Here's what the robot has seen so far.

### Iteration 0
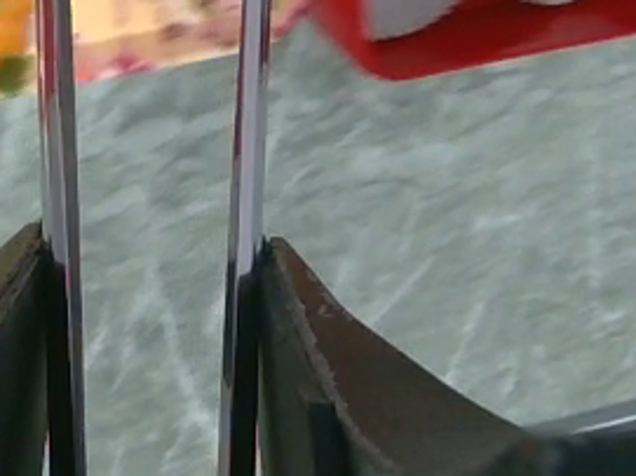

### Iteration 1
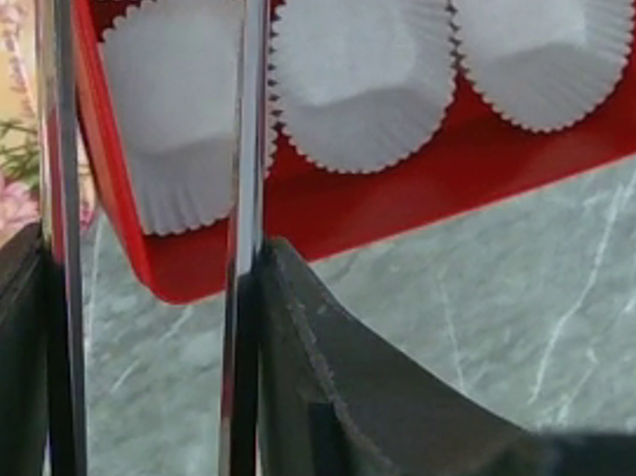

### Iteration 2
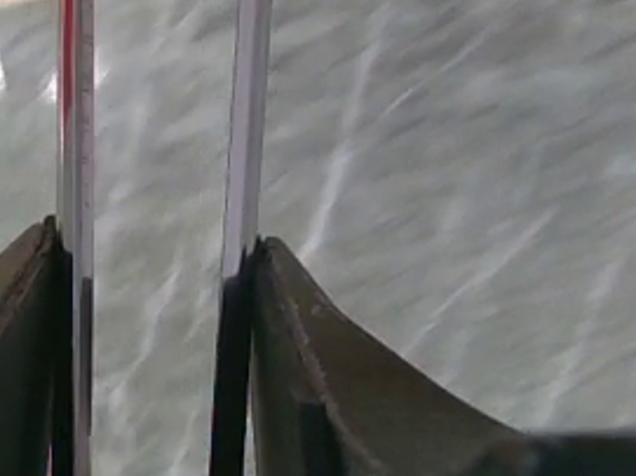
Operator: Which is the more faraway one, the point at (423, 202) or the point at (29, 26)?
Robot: The more distant is the point at (423, 202).
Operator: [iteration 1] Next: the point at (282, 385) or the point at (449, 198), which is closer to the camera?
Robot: The point at (282, 385) is nearer.
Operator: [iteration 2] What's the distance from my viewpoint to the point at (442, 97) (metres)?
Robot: I'd estimate 0.351 meters.
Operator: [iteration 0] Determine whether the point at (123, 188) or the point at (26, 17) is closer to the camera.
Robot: The point at (26, 17) is nearer the lens.
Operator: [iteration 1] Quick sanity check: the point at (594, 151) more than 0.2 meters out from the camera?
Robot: Yes
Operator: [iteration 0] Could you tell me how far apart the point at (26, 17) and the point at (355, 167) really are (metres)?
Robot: That's roughly 0.155 meters.
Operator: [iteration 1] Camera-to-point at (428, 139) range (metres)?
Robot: That's 0.340 meters.
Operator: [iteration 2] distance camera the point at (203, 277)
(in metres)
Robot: About 0.370 meters.
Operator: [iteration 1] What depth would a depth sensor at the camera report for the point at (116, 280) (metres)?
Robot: 0.337 meters.
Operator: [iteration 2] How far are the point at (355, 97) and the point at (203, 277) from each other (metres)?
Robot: 0.095 meters or so.
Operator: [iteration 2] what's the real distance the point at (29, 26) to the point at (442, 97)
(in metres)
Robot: The distance is about 0.155 meters.
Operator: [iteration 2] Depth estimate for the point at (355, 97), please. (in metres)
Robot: Looks like 0.345 meters.
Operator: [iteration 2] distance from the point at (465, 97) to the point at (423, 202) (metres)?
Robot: My estimate is 0.045 meters.
